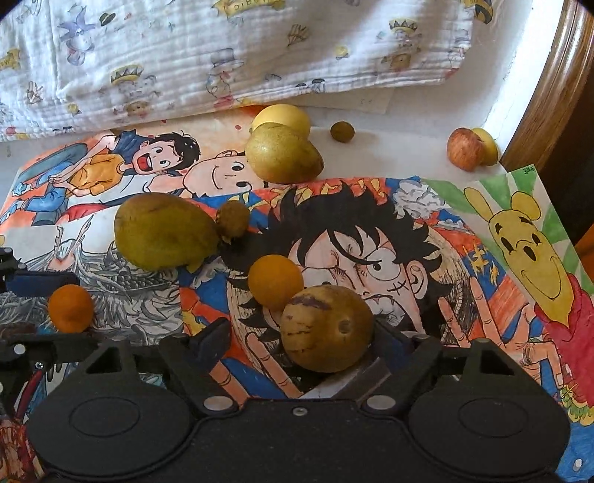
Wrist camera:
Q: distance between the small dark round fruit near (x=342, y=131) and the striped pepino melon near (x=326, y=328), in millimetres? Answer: 264 millimetres
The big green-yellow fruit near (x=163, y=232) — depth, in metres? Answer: 0.148 metres
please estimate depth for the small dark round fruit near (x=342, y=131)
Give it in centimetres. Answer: 31.3 centimetres
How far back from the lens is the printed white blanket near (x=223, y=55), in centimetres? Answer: 21.4 centimetres
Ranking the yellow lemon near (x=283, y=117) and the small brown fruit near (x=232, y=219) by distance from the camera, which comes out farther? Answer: the yellow lemon
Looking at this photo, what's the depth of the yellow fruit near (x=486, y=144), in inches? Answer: 13.0 inches
